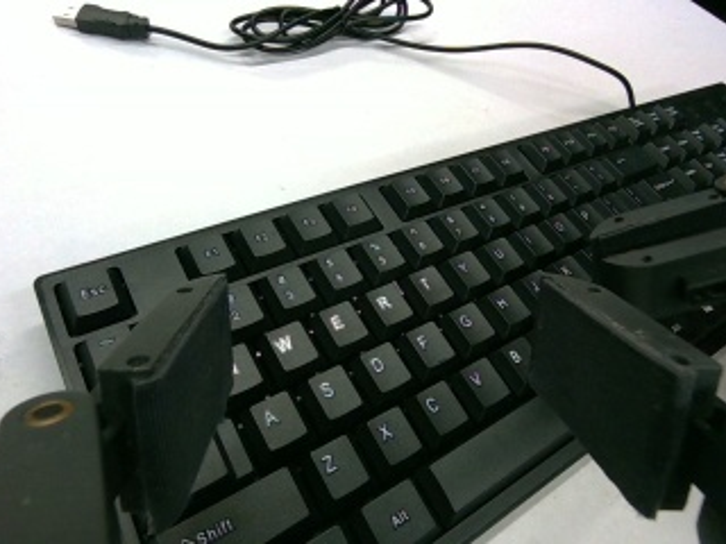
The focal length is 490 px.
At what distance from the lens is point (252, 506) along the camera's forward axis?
12.6 centimetres

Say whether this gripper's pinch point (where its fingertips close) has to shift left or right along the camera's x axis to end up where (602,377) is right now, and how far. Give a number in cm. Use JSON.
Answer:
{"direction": "right", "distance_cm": 3.2}

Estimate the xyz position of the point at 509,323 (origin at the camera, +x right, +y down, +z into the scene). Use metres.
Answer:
(0.052, 0.018, 0.179)

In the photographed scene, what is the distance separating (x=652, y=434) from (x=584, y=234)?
0.163 meters

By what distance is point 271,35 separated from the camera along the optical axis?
0.873 feet

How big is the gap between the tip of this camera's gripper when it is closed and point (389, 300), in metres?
0.058

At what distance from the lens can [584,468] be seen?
0.178 metres

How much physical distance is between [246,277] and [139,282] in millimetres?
34

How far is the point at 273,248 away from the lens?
0.556ft

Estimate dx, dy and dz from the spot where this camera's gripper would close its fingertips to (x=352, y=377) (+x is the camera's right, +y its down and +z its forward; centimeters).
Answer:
(-0.9, 2.7, 4.3)

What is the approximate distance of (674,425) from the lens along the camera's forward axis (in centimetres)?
6.6

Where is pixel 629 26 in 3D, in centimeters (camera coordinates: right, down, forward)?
(23.1, -21.4, 43.3)

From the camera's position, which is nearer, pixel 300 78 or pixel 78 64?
pixel 78 64

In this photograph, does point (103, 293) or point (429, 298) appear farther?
point (429, 298)

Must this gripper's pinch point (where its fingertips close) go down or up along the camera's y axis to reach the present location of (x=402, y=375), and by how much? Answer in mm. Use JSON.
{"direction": "down", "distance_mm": 26}

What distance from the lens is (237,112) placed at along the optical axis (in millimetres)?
240

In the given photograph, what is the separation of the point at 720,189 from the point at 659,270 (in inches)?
1.76

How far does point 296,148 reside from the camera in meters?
0.236

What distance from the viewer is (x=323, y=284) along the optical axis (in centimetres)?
16.9

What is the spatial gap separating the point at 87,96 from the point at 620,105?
1.073ft

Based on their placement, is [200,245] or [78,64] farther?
[78,64]

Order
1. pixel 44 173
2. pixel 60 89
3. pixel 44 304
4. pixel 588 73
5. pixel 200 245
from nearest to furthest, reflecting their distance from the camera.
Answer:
pixel 44 304 < pixel 200 245 < pixel 44 173 < pixel 60 89 < pixel 588 73

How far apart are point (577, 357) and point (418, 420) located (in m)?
0.077

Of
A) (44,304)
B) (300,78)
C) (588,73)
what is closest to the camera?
(44,304)

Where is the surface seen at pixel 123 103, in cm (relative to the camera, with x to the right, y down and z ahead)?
(-11.3, -8.0, 22.5)

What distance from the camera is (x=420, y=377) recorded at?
161 millimetres

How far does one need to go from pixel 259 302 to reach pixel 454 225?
85 millimetres
